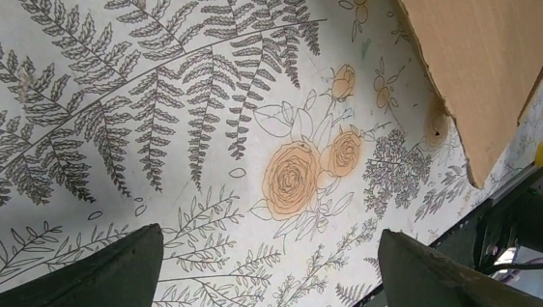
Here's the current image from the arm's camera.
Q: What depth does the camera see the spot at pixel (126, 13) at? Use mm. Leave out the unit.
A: 138
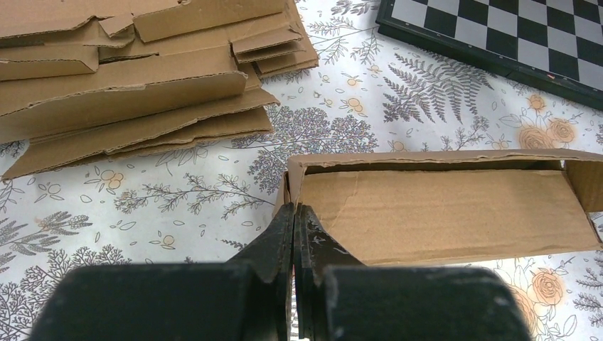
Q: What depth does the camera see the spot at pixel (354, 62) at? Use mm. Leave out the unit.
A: 315
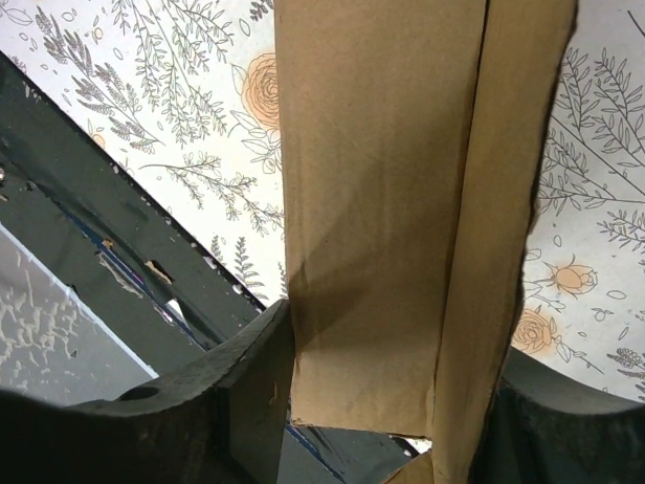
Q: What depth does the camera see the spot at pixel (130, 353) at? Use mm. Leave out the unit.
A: 372
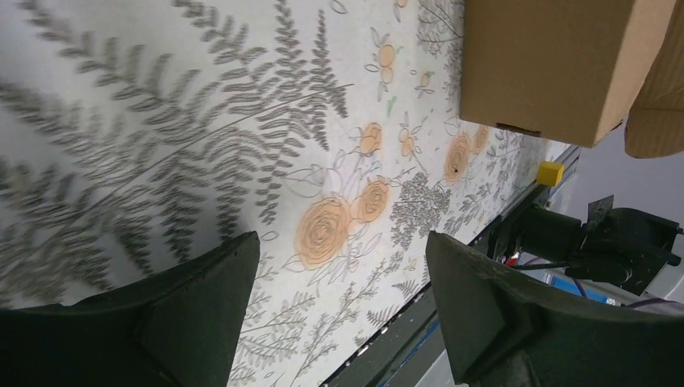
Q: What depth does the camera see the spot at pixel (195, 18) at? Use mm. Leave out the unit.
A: 110
